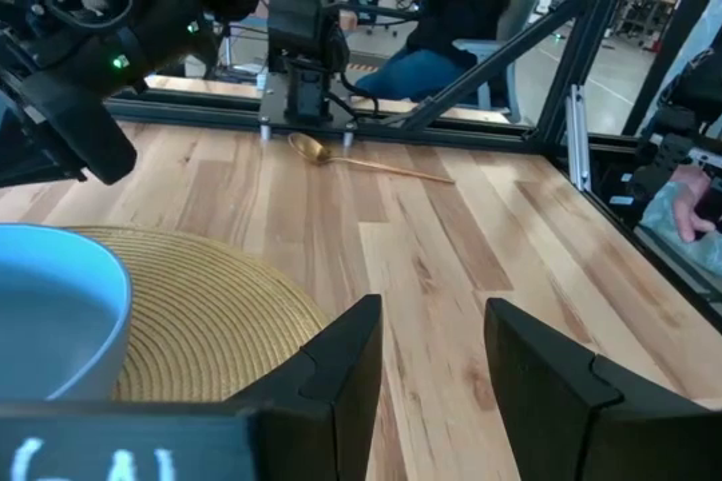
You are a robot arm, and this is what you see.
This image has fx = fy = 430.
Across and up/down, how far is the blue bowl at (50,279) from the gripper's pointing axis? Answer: 22.4 cm left, 5.3 cm down
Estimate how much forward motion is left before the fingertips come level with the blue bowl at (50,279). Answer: 13.8 cm
